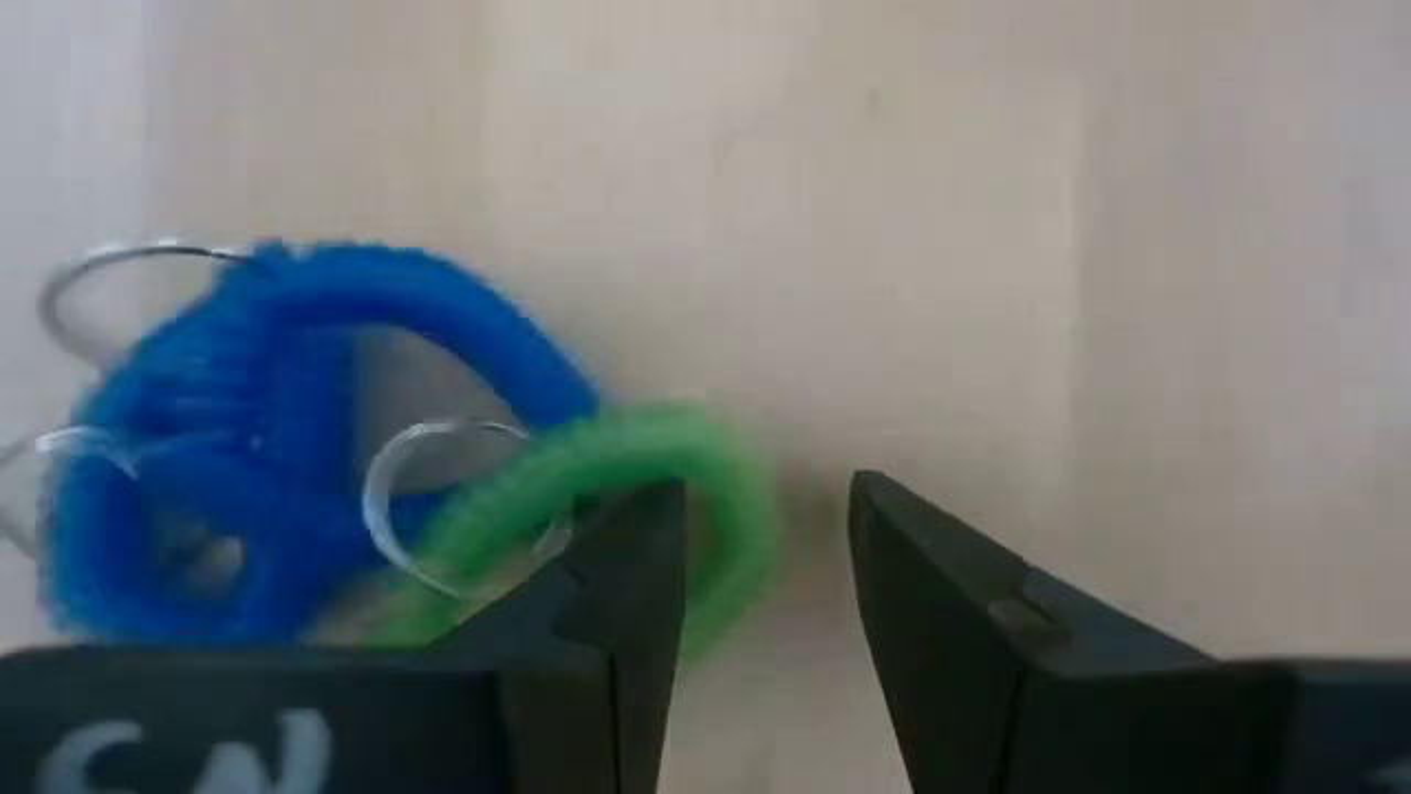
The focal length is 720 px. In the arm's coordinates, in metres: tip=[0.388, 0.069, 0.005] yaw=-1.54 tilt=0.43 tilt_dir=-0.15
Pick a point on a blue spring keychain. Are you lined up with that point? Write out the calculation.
Blue spring keychain: pixel (223, 400)
Spot straight below the gripper: (774, 521)
Offset right in the image: about -0.078 m
Offset up in the image: about 0.017 m
Image right, in the arm's axes = (cos(yaw), sin(yaw)) = (cos(-1.54), sin(-1.54)) = (0.031, -1.000)
Image up, in the arm's axes = (-sin(yaw), cos(yaw)) = (1.000, 0.031)
Move = offset right * image right + offset up * image up = -0.078 * (0.031, -1.000) + 0.017 * (1.000, 0.031) = (0.015, 0.079) m
New position = tip + move = (0.388, 0.069) + (0.015, 0.079) = (0.403, 0.148) m
Distance to move = sqrt(0.015^2 + 0.079^2) = 0.080 m
Lined up (within 0.02 m)? 0.080 >= 0.02, so no
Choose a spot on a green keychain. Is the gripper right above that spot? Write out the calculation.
Green keychain: pixel (629, 448)
Spot straight below the gripper: (774, 521)
Offset right in the image: about -0.022 m
Offset up in the image: about 0.012 m
Image right, in the arm's axes = (cos(yaw), sin(yaw)) = (cos(-1.54), sin(-1.54)) = (0.031, -1.000)
Image up, in the arm's axes = (-sin(yaw), cos(yaw)) = (1.000, 0.031)
Move = offset right * image right + offset up * image up = -0.022 * (0.031, -1.000) + 0.012 * (1.000, 0.031) = (0.011, 0.022) m
New position = tip + move = (0.388, 0.069) + (0.011, 0.022) = (0.399, 0.091) m
Distance to move = sqrt(0.011^2 + 0.022^2) = 0.025 m
Lined up (within 0.02 m)? 0.025 >= 0.02, so no
